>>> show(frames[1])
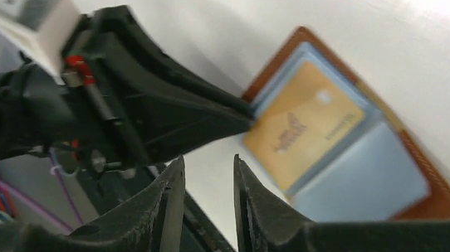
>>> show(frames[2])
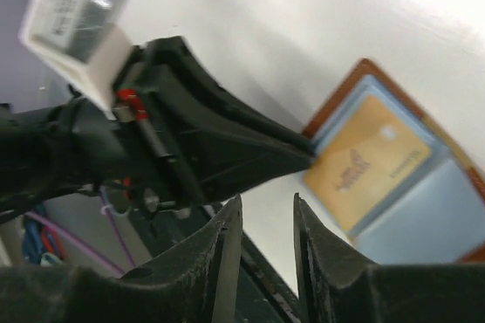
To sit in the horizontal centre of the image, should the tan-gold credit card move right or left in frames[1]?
Left.
